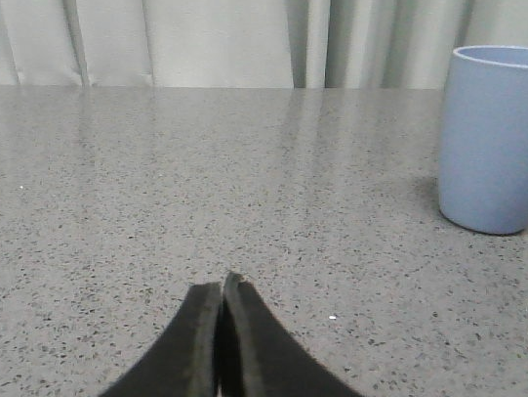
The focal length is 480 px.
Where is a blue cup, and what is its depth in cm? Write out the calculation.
Pixel: (485, 161)
Edges: (485, 46), (485, 232)
Size in pixels = 232 - 46 = 186 px
Physical size ~ 11.8 cm
Distance from the camera = focal length * physical size / size in pixels = 480 * 11.8 / 186 = 30.5 cm
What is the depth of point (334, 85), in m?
0.70
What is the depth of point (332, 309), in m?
0.23
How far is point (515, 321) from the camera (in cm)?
22.9
